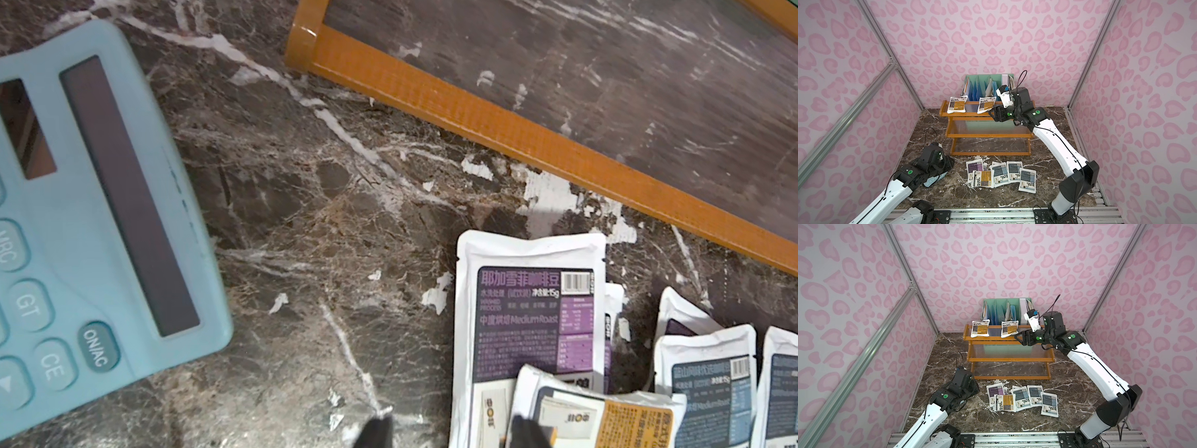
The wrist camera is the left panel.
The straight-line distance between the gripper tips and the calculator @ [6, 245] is 16.7 cm.
